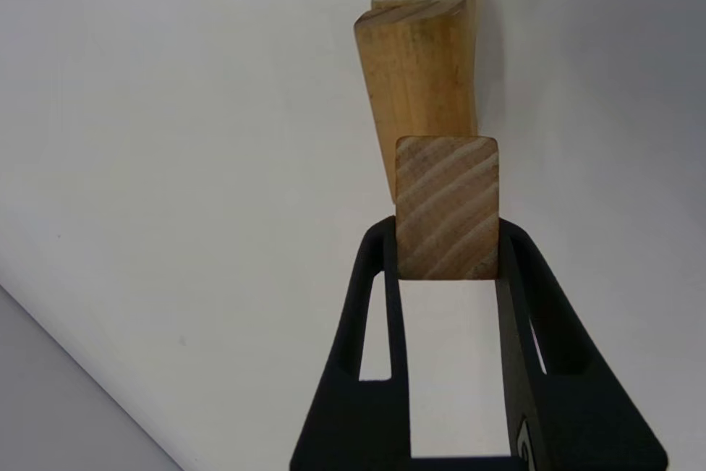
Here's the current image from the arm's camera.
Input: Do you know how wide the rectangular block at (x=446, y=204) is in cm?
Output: 2.4 cm
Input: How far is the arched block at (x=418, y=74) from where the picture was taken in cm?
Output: 12.5 cm
